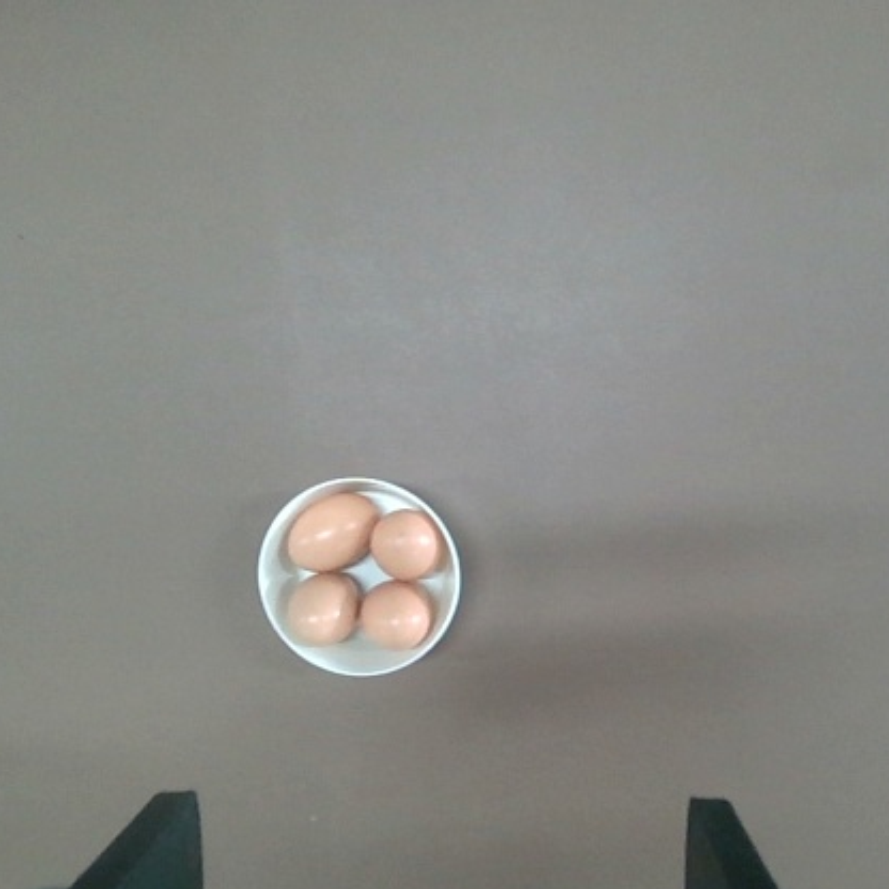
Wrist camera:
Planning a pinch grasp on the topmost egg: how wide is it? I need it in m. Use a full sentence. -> In reality, the topmost egg is 0.041 meters wide.
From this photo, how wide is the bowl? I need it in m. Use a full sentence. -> Measured across, the bowl comes to 0.121 meters.
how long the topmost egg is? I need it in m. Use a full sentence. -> The overall length of the topmost egg works out to 0.058 meters.
